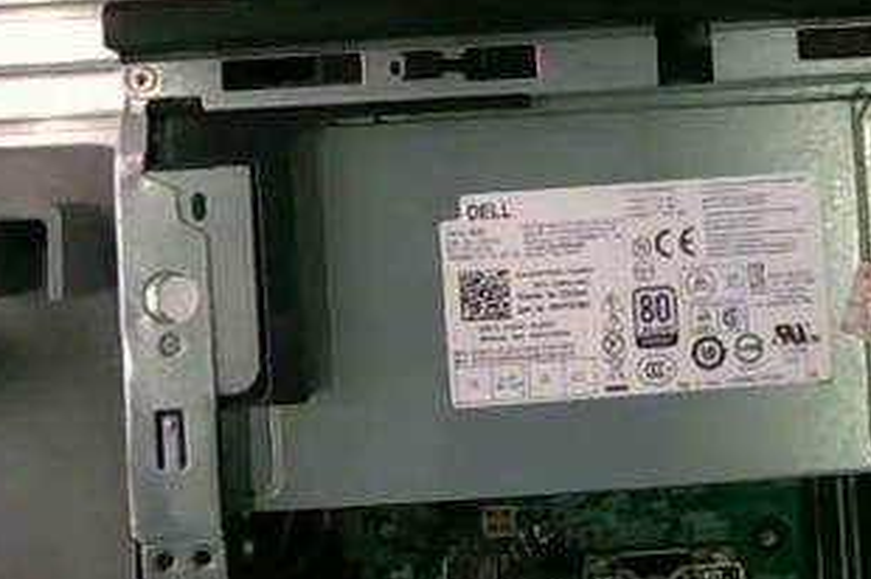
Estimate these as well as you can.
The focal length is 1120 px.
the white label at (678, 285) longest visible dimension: 3 inches
